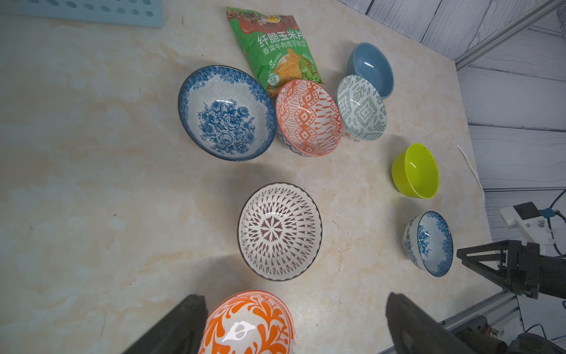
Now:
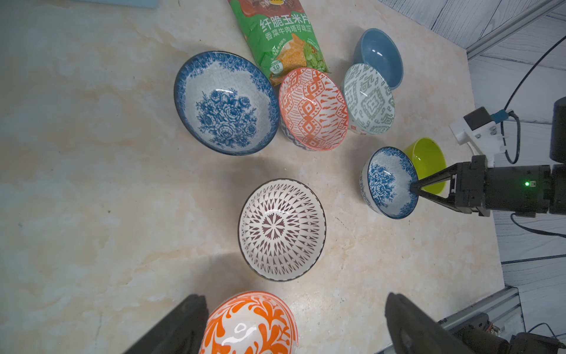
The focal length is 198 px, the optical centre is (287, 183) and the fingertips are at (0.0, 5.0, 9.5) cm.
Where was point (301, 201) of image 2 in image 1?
[297, 205]
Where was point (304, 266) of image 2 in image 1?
[301, 266]
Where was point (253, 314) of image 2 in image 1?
[253, 314]
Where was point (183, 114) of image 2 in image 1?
[186, 123]
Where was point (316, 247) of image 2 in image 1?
[313, 249]
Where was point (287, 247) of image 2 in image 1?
[285, 249]
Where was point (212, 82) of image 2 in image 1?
[213, 93]
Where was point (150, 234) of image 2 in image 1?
[153, 236]
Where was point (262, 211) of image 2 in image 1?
[260, 215]
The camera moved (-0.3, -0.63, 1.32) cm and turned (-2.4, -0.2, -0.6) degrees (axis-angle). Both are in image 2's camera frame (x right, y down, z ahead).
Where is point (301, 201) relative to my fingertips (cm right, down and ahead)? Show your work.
Match in image 1: (297, 205)
Lens distortion: small
With the camera's turn undone = (297, 205) rotated by (2.4, 0.2, 0.6) degrees = (297, 197)
Parallax in x = 297 - 301 = -4 px, too small to triangulate
Estimated depth: about 27.5 cm
Right of the camera = (x - centre x) * depth / focal length = (301 - 287) * 27.5 / 198 = 1.9 cm
Down from the camera = (y - centre y) * depth / focal length = (201 - 183) * 27.5 / 198 = 2.5 cm
Offset = (right, down, depth) - fingertips = (1.9, 2.5, 27.5) - (0.0, 5.0, 9.5) = (1.9, -2.5, 18.0) cm
Would the fingertips close on that exact spot? no
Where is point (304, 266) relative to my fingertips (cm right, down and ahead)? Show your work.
Match in image 1: (301, 266)
Lens distortion: small
With the camera's turn undone = (301, 266) rotated by (2.4, 0.2, 0.6) degrees = (301, 257)
Parallax in y = 257 - 266 = -9 px, too small to triangulate
Estimated depth: about 25.1 cm
Right of the camera: about 2.2 cm
Down from the camera: about 9.7 cm
Offset = (right, down, depth) - fingertips = (2.2, 9.7, 25.1) - (0.0, 5.0, 9.5) = (2.2, 4.7, 15.6) cm
Would the fingertips close on that exact spot? no
